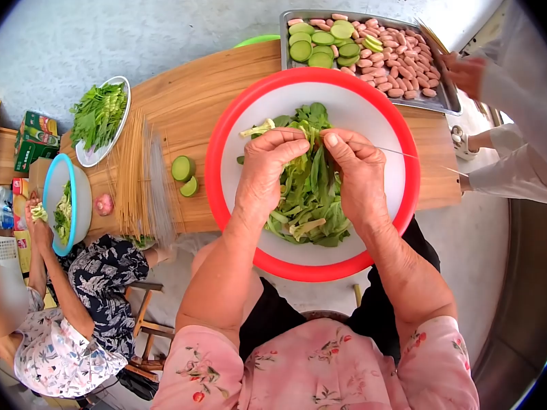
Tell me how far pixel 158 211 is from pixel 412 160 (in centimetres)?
58.7

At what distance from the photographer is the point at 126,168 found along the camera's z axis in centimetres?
50.4

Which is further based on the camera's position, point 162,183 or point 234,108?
point 162,183

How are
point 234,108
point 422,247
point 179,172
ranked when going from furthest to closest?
point 179,172 → point 234,108 → point 422,247

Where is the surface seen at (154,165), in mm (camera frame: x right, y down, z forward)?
(-322, -108, 498)

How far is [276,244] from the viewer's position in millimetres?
427

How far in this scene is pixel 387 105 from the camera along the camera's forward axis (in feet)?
0.983

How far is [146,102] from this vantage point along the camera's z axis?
508 millimetres

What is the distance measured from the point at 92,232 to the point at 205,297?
65.5 cm

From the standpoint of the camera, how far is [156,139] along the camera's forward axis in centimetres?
49.8

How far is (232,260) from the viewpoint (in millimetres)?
258

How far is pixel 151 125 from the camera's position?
492 millimetres

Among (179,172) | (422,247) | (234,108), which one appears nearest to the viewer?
(422,247)

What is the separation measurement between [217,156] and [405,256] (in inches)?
13.07

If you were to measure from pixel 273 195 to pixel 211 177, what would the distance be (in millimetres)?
139

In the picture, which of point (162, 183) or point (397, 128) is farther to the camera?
point (162, 183)

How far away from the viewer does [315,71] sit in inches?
12.59

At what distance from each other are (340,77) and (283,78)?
0.346 feet

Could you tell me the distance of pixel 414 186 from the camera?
0.301 m

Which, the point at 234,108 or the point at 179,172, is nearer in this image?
the point at 234,108

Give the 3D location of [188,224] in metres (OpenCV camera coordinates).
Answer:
(-0.210, 0.049, 0.488)

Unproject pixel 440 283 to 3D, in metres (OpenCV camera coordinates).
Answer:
(0.232, 0.108, 0.206)

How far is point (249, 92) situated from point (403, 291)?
1.319 ft
